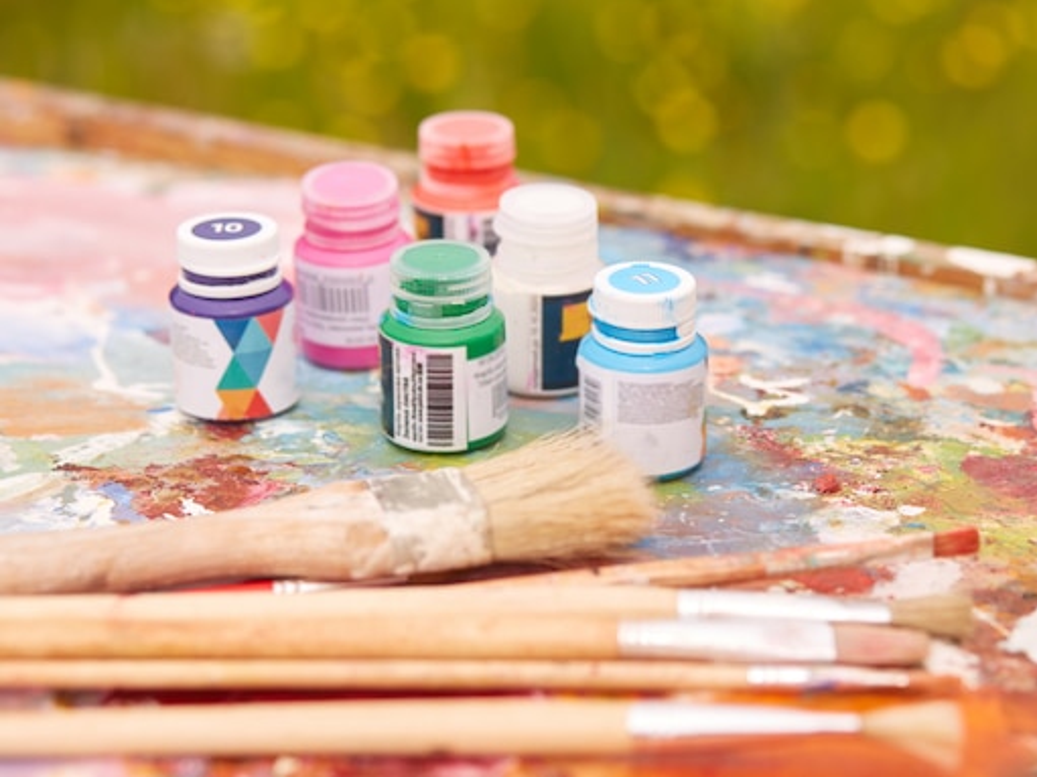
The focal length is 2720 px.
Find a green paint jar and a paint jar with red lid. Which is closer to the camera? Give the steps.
Green paint jar: pixel (443, 349), depth ≈ 71.1 cm
Paint jar with red lid: pixel (463, 175), depth ≈ 78.9 cm
Depths: 71.1 < 78.9
Answer: green paint jar
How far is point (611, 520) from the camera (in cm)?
65.8
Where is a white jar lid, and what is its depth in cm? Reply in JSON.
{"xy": [644, 301], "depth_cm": 69.3}
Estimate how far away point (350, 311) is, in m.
0.77
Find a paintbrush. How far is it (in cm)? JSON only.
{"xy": [766, 560], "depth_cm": 66.0}
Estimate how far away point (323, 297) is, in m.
0.77
